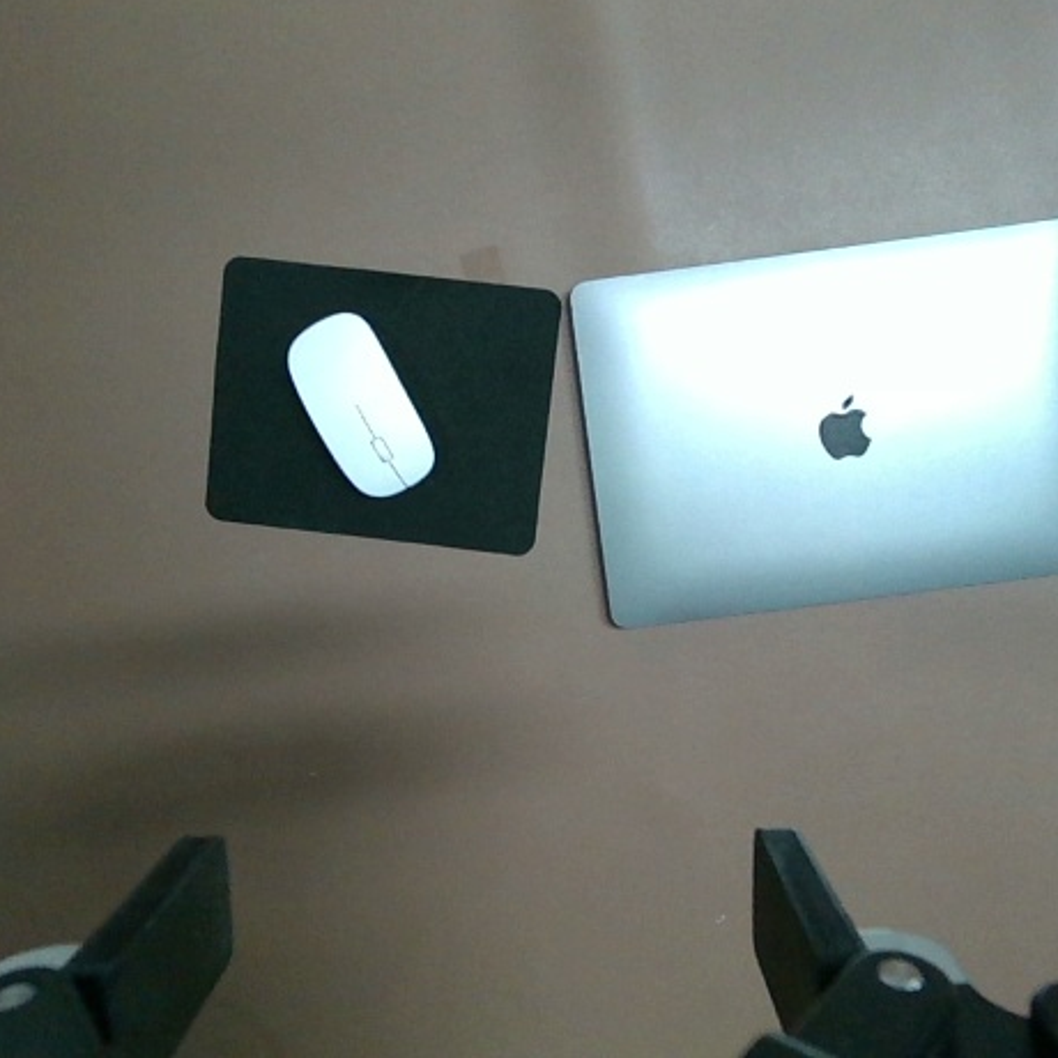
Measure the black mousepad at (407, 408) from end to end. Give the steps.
True size ≈ 20.4 cm
Edges: (214, 387), (545, 424)
Apparent size = √((545 - 214)² + (424 - 387)²) = 333 px
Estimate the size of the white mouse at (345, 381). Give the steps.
True size ≈ 11.2 cm
Edges: (314, 322), (404, 491)
Apparent size = √((404 - 314)² + (491 - 322)²) = 191 px
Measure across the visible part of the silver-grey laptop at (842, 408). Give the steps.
True size ≈ 20.8 cm
Edges: (822, 252), (867, 596)
Apparent size = √((867 - 822)² + (596 - 252)²) = 347 px
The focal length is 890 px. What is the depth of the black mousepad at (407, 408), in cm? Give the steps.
Distance from the camera = focal length · true size / apparent size = 890 · 20.4 / 333 = 54.5 cm
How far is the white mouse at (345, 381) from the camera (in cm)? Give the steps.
Distance from the camera = focal length · true size / apparent size = 890 · 11.2 / 191 = 52.2 cm
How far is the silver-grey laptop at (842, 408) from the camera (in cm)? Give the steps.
Distance from the camera = focal length · true size / apparent size = 890 · 20.8 / 347 = 53.3 cm
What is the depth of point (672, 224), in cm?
52.9
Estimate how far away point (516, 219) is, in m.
0.53
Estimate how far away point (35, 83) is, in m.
0.53
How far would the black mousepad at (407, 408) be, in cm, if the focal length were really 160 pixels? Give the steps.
Distance from the camera = focal length · true size / apparent size = 160 · 20.4 / 333 = 9.8 cm
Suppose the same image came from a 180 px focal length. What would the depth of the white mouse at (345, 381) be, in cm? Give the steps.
Distance from the camera = focal length · true size / apparent size = 180 · 11.2 / 191 = 10.6 cm
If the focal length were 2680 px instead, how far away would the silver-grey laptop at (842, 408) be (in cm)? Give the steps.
Distance from the camera = focal length · true size / apparent size = 2680 · 20.8 / 347 = 160.6 cm
